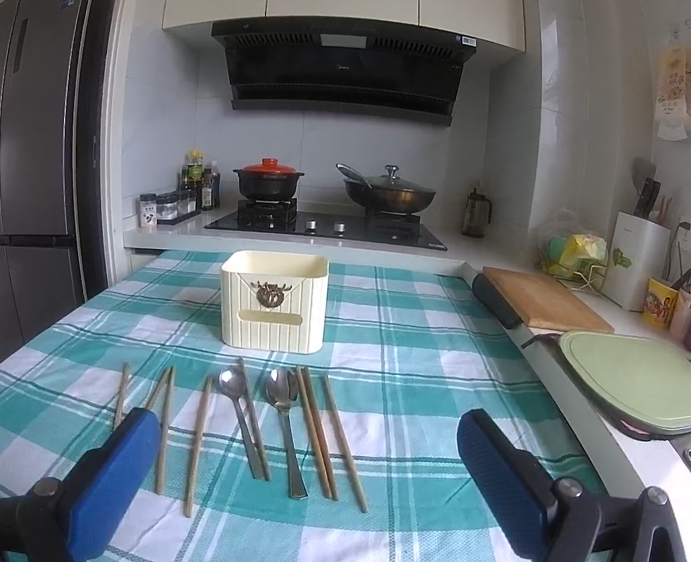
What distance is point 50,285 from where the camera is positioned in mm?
975

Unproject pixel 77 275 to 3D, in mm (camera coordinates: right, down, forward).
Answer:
(-885, -32, 963)

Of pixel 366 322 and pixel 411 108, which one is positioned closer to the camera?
pixel 366 322

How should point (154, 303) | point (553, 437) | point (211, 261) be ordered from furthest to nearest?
1. point (211, 261)
2. point (154, 303)
3. point (553, 437)

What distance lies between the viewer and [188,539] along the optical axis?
22.6 cm

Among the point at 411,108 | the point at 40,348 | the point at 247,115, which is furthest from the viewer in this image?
the point at 247,115

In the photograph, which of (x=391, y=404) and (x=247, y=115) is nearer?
(x=391, y=404)

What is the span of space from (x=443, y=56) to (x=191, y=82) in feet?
3.355

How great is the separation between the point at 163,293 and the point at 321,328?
15.48 inches

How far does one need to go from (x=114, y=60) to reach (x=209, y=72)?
665mm

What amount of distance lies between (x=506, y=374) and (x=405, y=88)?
1.132 metres

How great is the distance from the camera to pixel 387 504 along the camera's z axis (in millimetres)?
301

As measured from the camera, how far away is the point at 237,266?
603 mm

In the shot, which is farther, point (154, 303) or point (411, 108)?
point (411, 108)

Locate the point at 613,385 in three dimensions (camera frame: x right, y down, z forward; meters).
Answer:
(0.383, 0.136, 0.391)

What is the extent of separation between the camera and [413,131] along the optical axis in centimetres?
143.0

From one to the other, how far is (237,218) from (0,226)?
39.24 inches

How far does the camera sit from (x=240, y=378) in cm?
44.6

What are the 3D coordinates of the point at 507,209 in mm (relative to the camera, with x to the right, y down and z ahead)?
(591, -262, 1200)

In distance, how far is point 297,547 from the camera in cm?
24.3

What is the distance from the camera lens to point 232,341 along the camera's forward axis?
1.788ft

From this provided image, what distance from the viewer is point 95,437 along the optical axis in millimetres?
309

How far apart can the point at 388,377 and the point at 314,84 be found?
1.173 meters
